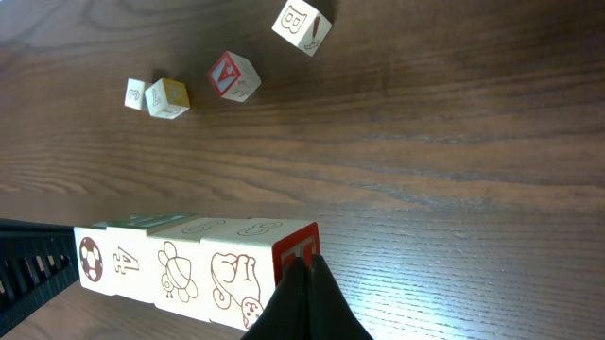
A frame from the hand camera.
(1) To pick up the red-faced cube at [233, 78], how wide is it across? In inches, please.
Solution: That'd be about 1.5 in.
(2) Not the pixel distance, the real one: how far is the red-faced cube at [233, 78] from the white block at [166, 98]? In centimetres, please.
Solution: Estimated: 8.8 cm.
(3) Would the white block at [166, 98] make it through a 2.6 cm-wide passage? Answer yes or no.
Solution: No
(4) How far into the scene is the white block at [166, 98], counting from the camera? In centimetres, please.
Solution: Its depth is about 30.6 cm.
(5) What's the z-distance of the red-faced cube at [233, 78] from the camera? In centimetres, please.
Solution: 26.4 cm, roughly.
